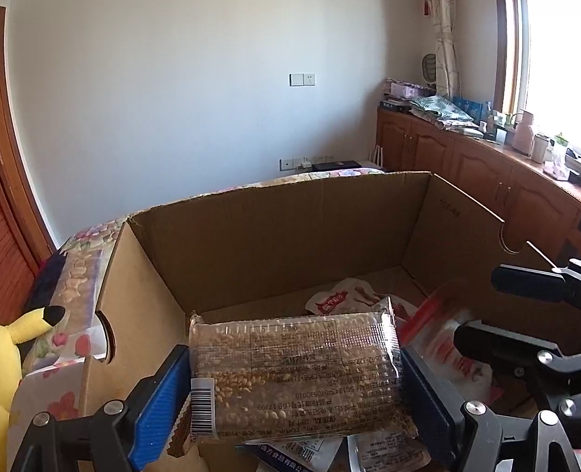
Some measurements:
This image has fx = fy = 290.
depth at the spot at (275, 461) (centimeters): 13.8
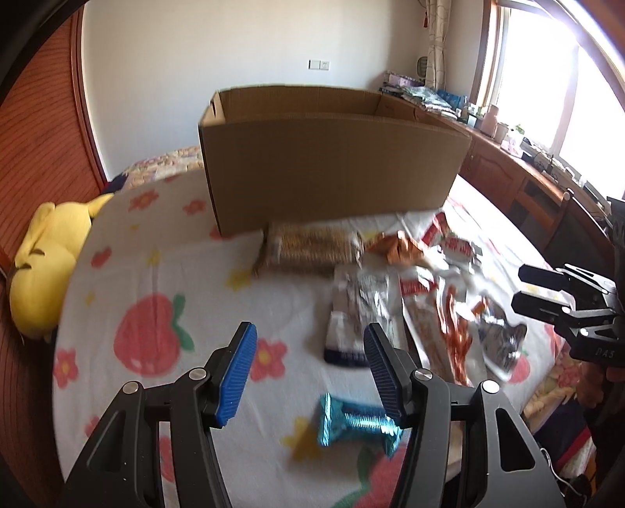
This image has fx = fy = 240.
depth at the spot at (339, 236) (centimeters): 21.9
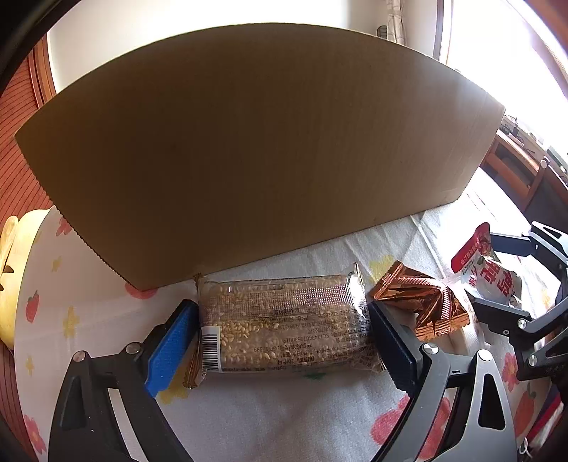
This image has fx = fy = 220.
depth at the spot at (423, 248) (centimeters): 12.7
